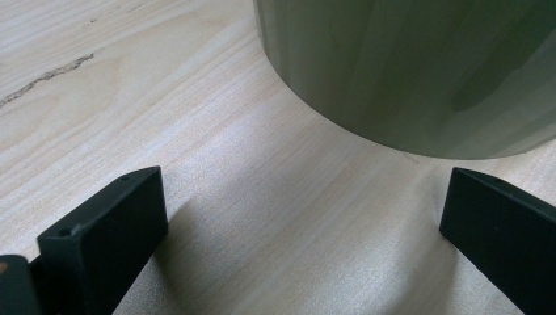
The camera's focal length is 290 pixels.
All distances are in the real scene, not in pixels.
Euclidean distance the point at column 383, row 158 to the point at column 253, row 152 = 5 cm
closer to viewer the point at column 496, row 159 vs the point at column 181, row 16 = the point at column 496, row 159
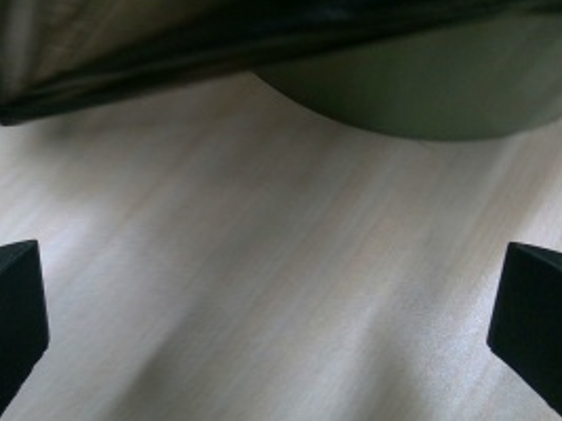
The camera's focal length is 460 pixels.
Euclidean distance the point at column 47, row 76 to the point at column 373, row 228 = 10 cm
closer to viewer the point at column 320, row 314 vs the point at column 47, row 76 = the point at column 47, row 76
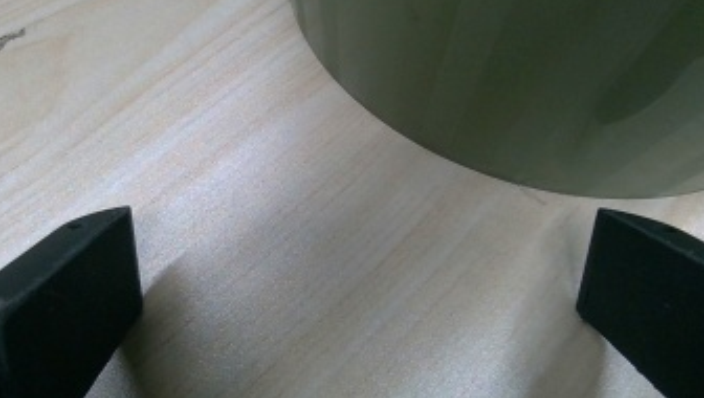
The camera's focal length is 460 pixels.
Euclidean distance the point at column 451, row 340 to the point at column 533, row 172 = 4 cm
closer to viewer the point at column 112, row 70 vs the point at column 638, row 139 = the point at column 638, row 139
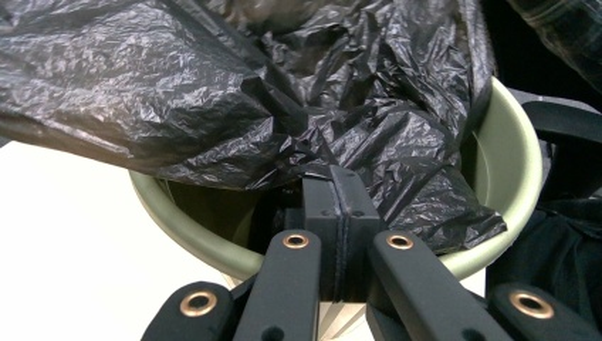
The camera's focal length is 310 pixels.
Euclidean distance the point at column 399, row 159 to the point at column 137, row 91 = 11 cm
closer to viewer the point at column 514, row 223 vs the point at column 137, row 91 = the point at column 137, row 91
